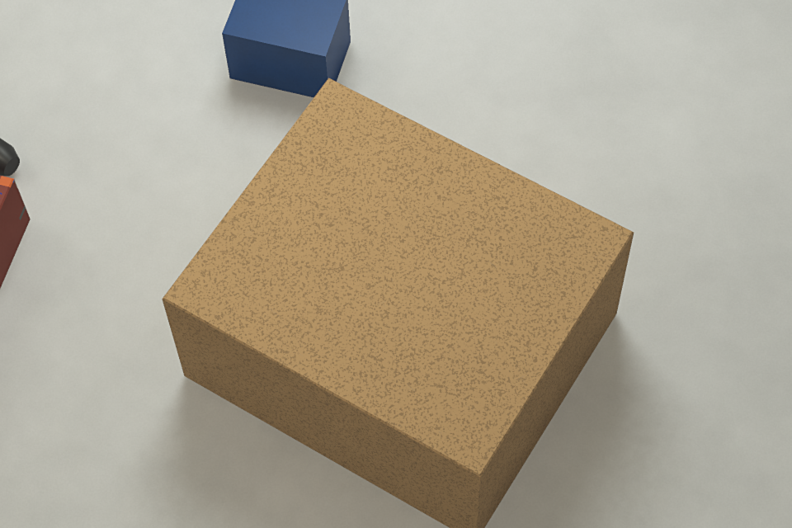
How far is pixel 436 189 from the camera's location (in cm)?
85.2

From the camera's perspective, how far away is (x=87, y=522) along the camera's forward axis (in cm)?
86.6

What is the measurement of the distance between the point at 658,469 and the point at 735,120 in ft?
0.704

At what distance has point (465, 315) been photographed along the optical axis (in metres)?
0.819

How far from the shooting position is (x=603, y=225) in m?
0.841

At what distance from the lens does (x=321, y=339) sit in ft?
2.671

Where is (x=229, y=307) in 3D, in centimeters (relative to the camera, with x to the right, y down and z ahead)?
(-7.8, 2.0, 82.3)

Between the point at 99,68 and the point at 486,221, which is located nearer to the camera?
the point at 486,221

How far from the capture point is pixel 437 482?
0.818m

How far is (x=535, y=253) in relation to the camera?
834mm

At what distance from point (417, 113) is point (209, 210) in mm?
129

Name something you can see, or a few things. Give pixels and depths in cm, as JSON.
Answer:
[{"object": "box", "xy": [399, 304], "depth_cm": 82.2}]

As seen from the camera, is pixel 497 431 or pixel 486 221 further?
pixel 486 221

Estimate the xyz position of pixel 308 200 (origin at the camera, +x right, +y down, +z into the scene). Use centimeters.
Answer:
(-4.3, -3.1, 85.0)

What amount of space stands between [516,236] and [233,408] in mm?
175

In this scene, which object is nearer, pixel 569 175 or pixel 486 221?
pixel 486 221

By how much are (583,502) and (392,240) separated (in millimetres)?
163

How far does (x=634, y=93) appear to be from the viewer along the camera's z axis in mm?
982
